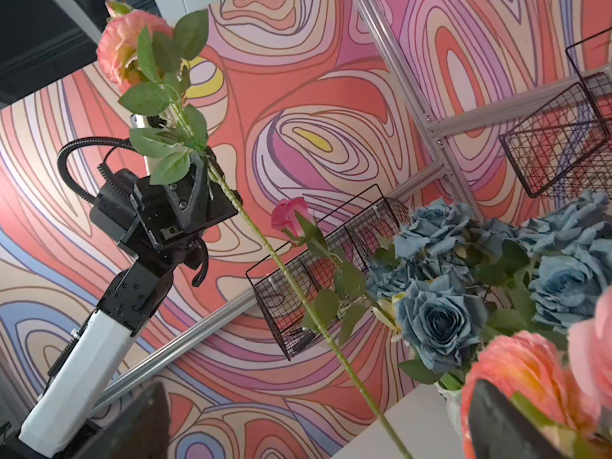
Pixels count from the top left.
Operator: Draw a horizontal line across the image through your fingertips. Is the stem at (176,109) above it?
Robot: yes
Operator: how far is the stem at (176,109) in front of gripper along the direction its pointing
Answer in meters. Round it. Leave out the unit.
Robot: 0.30
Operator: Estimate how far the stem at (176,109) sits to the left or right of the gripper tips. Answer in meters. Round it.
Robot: left 0.15
